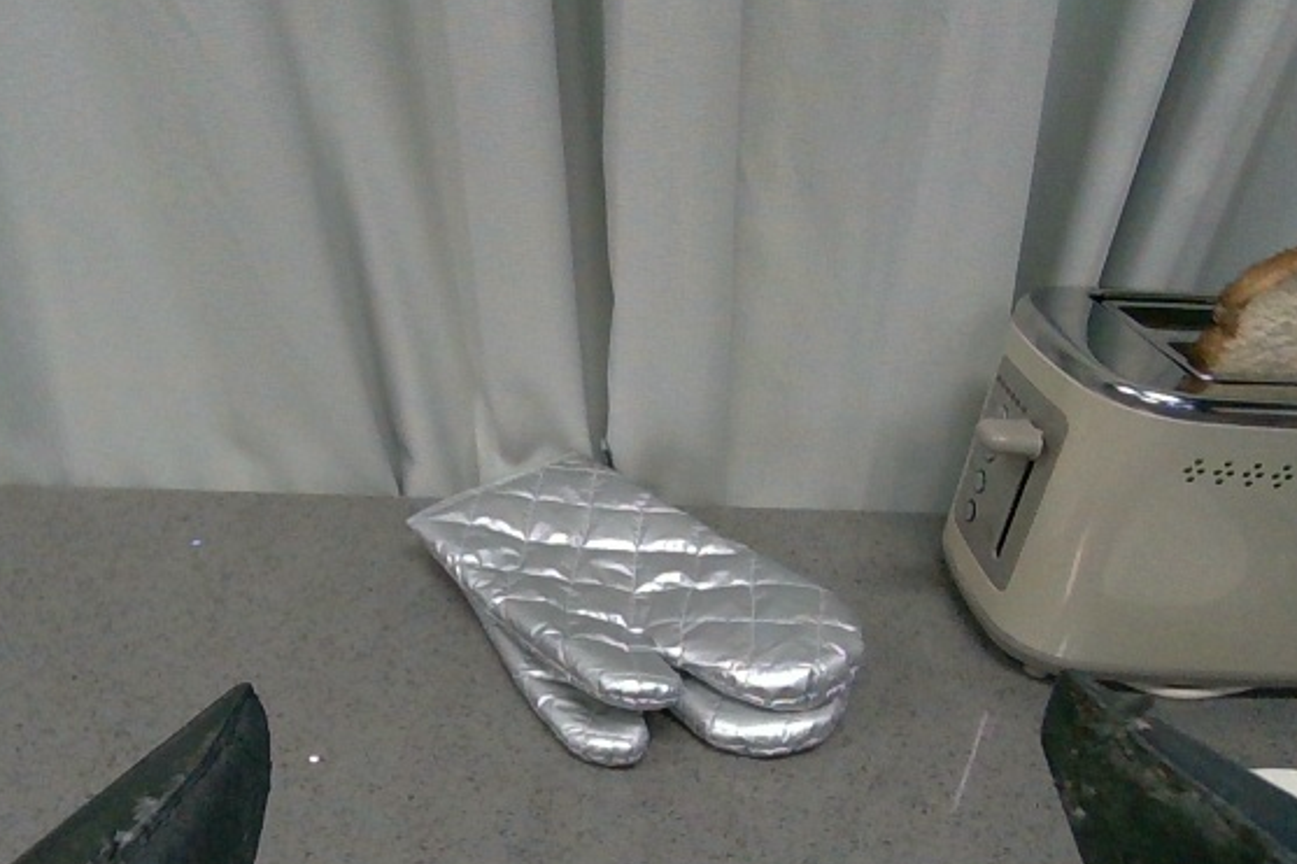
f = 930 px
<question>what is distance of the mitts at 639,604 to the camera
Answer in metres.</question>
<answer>0.54 metres</answer>
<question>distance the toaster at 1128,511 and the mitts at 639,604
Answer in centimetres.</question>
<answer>26 centimetres</answer>
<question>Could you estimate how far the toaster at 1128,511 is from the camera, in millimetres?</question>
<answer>457 millimetres</answer>
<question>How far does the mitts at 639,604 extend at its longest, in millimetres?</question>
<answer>281 millimetres</answer>
